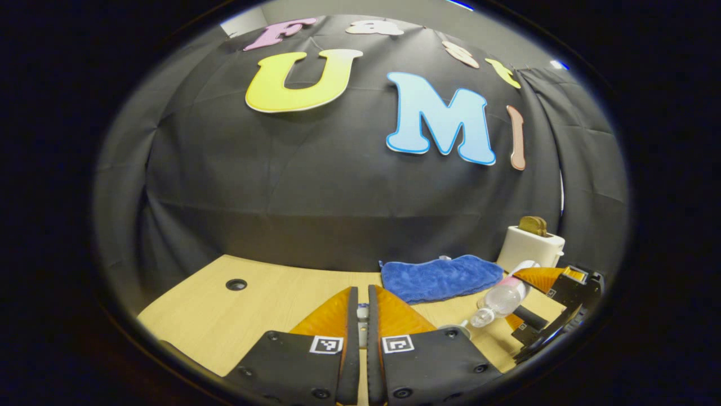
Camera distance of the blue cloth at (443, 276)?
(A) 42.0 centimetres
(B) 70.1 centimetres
A
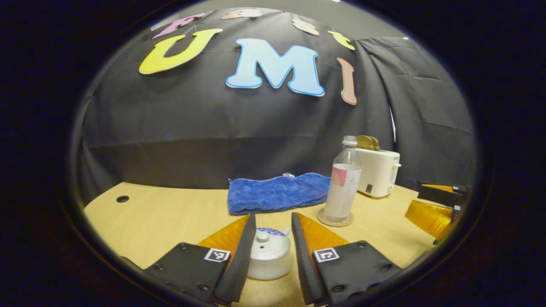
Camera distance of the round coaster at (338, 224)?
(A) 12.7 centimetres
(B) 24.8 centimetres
B
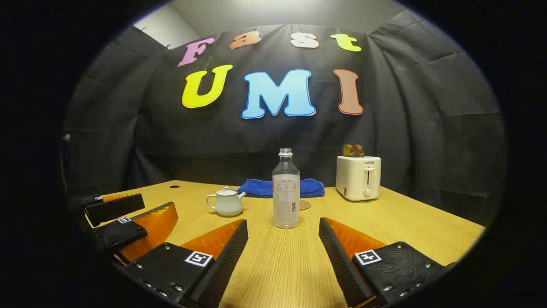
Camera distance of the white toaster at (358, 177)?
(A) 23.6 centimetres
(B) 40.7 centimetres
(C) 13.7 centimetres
B
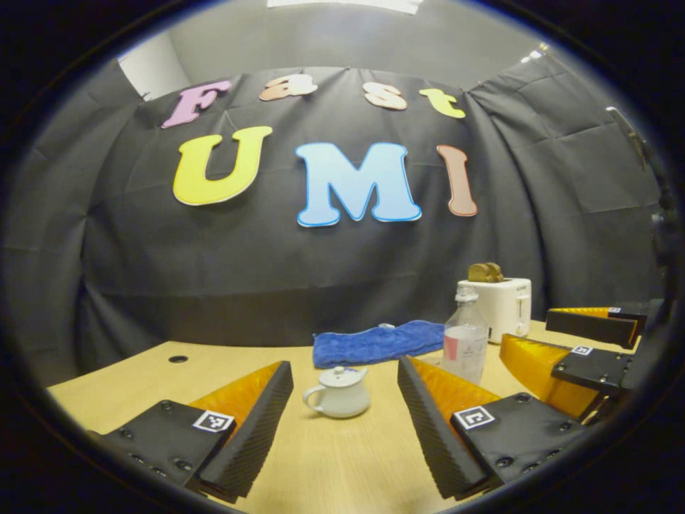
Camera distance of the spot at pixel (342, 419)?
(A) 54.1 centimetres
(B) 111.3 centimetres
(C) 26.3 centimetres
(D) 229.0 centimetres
C
